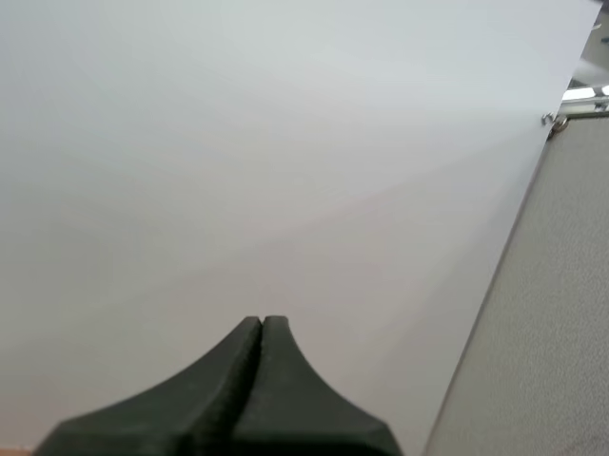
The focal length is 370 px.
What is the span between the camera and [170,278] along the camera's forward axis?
0.479 m

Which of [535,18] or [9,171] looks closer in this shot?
[9,171]

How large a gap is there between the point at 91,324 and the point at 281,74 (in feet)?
1.311

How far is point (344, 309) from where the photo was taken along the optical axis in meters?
0.533

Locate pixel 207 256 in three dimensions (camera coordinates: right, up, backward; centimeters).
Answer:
(-12.9, -3.2, -47.9)

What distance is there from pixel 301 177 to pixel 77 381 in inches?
16.17

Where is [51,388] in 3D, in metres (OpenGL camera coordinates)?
(-0.345, -0.212, -0.493)

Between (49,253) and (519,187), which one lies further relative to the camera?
(519,187)

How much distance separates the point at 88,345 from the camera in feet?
1.594

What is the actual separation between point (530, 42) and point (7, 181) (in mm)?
668

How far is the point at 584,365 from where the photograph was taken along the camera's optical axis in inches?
16.50

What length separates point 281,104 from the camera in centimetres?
44.2

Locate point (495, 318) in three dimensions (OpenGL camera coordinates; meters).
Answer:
(0.281, -0.130, -0.546)

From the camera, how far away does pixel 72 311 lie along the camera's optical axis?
470 mm

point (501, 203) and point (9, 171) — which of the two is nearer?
point (9, 171)

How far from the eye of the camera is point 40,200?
16.83 inches

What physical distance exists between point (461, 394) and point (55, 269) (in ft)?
2.001

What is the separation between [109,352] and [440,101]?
21.72 inches

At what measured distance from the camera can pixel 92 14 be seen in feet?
1.263

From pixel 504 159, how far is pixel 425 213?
136mm

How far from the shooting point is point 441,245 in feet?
1.740
